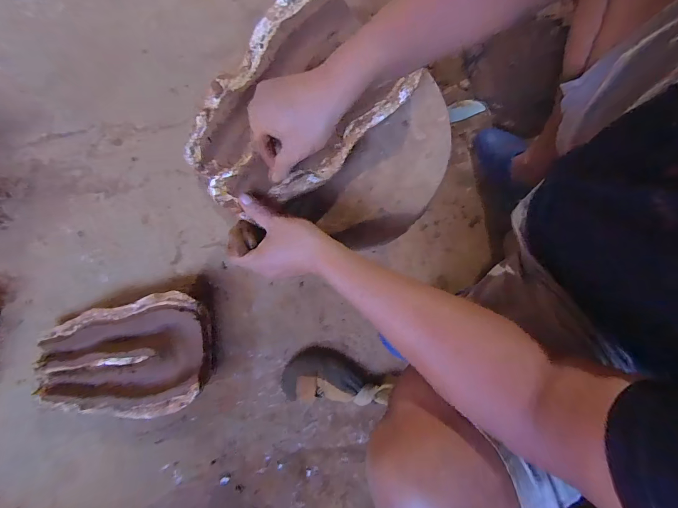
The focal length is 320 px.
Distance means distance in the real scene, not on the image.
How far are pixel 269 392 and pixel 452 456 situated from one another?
0.493 m

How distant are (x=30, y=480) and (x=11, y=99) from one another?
0.917 metres

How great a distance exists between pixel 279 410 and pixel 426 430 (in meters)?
0.467

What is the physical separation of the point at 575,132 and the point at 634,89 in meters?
0.075

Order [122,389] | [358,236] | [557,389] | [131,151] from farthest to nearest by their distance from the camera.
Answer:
[131,151]
[122,389]
[358,236]
[557,389]

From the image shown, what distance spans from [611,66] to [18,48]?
53.72 inches

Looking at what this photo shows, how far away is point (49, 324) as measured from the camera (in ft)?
2.296

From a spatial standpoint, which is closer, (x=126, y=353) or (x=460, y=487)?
(x=460, y=487)

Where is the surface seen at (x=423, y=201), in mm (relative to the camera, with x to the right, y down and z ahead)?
(125, -77, 468)

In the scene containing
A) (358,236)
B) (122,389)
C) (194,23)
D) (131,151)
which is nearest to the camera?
(358,236)

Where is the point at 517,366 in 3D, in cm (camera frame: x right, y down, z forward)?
(14.1, 8.8, 25.1)

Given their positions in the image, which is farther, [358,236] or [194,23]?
[194,23]

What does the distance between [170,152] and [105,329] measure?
0.442 meters

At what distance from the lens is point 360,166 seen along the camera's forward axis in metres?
0.478

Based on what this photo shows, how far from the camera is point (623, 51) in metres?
0.395

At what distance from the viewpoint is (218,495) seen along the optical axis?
2.024 feet

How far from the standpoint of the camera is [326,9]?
0.472 metres

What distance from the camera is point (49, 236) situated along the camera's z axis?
75.7cm

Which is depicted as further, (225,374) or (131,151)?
(131,151)

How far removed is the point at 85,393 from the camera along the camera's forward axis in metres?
0.622

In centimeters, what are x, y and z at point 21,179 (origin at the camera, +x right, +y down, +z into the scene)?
(-78.3, -18.4, 78.9)

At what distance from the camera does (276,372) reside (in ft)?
2.228

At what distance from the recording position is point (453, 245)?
74.5cm
